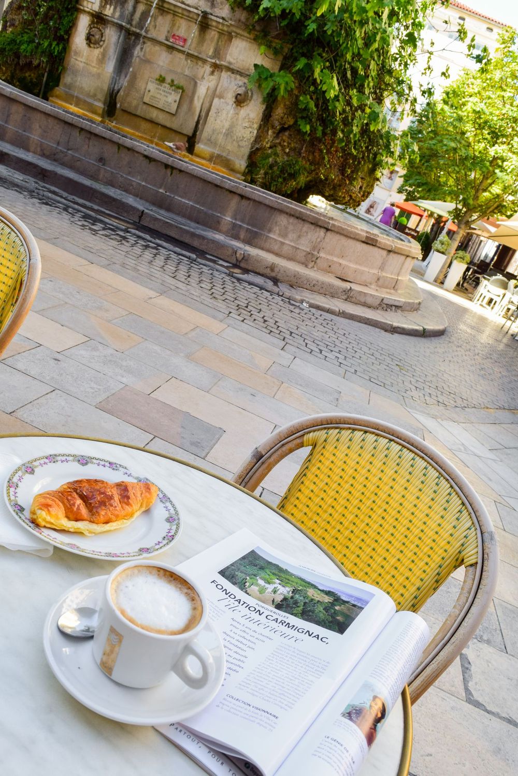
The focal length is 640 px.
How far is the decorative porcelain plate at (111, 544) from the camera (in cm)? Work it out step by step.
Edge pixels: (4, 483), (180, 531)
True size across the view ≈ 34.2 cm
Apparent size = √((180 − 4)² + (531 − 483)²) = 182 px
Depth = focal length × true size / apparent size = 640 × 34.2 / 182 = 120.3 cm
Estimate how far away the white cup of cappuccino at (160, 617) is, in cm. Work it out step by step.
Edge pixels: (144, 560), (144, 689)
True size across the view ≈ 17.2 cm
Apparent size = 689 − 560 = 129 px
Depth = focal length × true size / apparent size = 640 × 17.2 / 129 = 85.3 cm
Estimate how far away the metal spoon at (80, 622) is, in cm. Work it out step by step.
Edge pixels: (57, 622), (97, 622)
True size across the view ≈ 5.8 cm
Apparent size = 97 − 57 = 40 px
Depth = focal length × true size / apparent size = 640 × 5.8 / 40 = 92.8 cm
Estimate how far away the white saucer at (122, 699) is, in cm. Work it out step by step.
Edge pixels: (46, 617), (215, 695)
True size across the view ≈ 24.9 cm
Apparent size = √((215 − 46)² + (695 − 617)²) = 186 px
Depth = focal length × true size / apparent size = 640 × 24.9 / 186 = 85.7 cm
